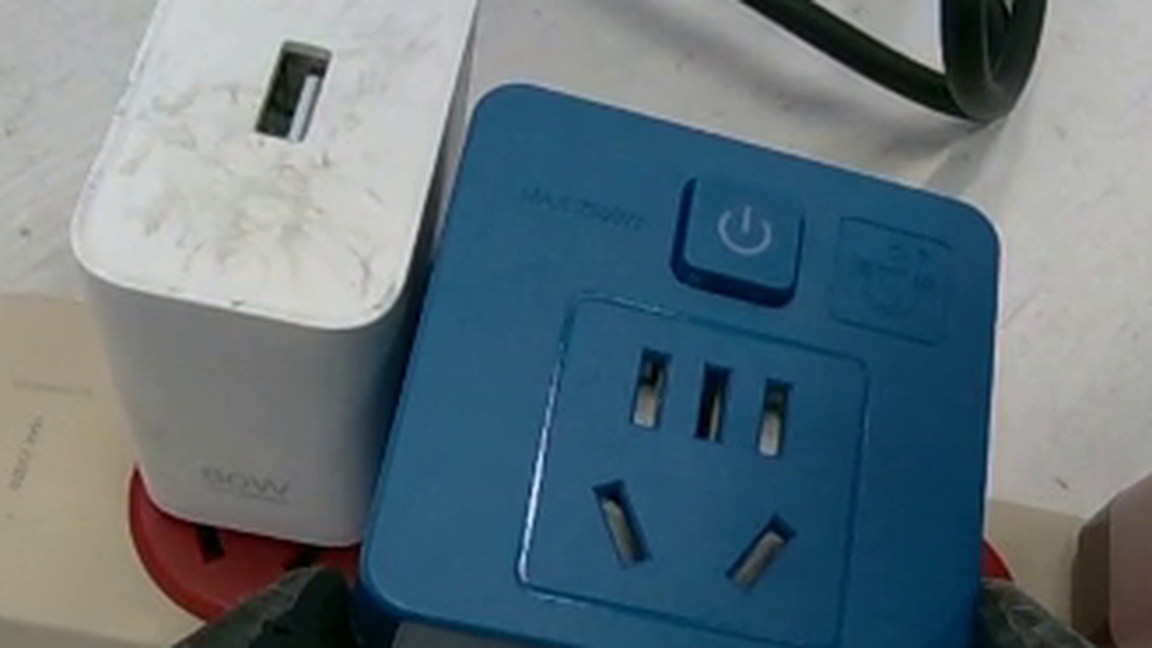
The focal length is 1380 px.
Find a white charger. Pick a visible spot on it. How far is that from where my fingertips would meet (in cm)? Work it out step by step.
Where the fingertips would meet: pixel (652, 609), depth ≈ 14.9 cm
White charger: pixel (264, 194), depth ≈ 13.4 cm
Forward = object depth - fingertip depth = 13.4 - 14.9 = -1.5 cm
Right of the fingertips ≈ -3.7 cm
Down from the fingertips ≈ -4.2 cm
Total distance = √(forward² + right² + down²) = √((-1.5)² + (-3.7)² + (-4.2)²) = 5.8 cm
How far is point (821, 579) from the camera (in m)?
0.131
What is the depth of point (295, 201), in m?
0.134
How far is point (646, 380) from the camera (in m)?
0.136
